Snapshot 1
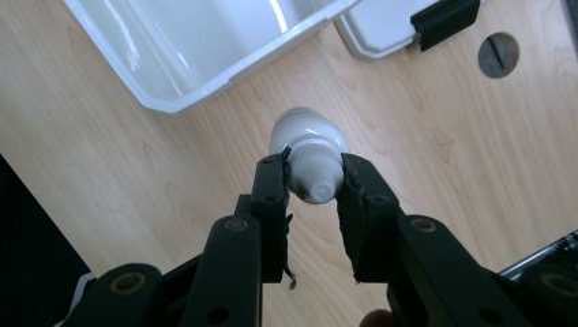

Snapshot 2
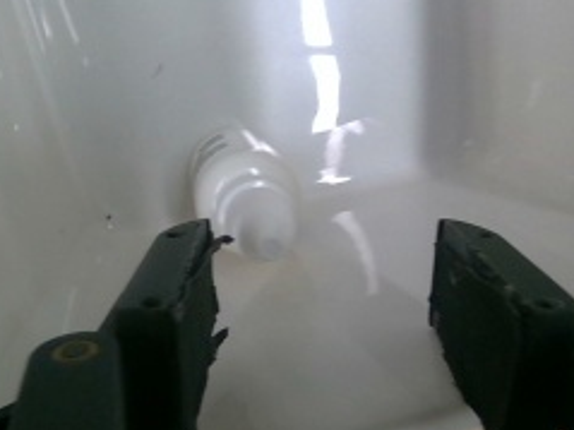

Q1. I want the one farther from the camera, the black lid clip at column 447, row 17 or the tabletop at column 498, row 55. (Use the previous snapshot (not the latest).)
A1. The tabletop

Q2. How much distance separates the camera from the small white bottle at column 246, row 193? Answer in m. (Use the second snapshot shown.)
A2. About 0.166 m

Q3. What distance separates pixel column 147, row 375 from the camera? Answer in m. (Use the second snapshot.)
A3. About 0.073 m

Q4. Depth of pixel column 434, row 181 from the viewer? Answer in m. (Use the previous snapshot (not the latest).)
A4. About 0.345 m

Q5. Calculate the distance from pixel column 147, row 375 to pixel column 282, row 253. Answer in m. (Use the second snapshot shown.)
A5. About 0.098 m

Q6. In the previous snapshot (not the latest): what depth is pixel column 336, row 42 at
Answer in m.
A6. About 0.307 m

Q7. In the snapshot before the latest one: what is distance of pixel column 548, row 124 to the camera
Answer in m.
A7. About 0.348 m

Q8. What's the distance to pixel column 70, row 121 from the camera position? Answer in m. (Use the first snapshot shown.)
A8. About 0.294 m

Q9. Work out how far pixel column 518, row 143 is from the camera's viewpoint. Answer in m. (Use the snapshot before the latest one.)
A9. About 0.348 m

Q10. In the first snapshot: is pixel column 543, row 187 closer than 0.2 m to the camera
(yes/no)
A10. No

